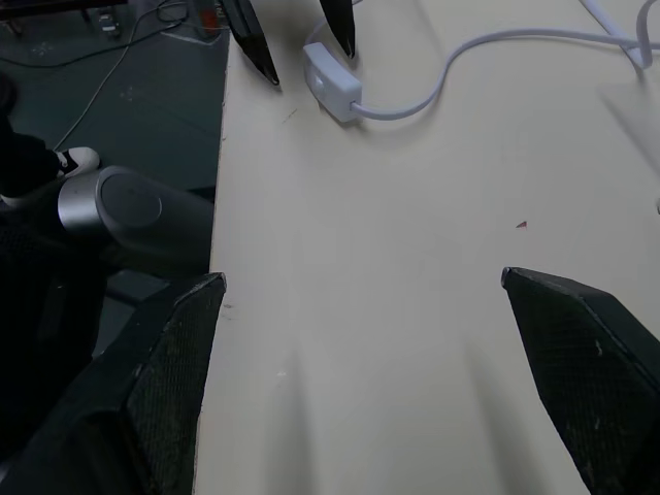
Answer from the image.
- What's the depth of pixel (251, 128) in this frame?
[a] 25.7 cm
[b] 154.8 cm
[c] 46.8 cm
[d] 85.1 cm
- [a] 25.7 cm
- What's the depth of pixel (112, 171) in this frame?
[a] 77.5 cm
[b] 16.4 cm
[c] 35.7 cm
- [c] 35.7 cm
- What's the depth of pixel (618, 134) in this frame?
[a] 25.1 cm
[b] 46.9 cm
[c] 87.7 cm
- [a] 25.1 cm
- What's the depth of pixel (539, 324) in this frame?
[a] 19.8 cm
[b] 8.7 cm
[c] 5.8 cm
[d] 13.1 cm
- [b] 8.7 cm
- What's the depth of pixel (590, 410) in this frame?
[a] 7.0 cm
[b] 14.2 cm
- [a] 7.0 cm
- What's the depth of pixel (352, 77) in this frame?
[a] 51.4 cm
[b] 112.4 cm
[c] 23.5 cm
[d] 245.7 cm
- [c] 23.5 cm
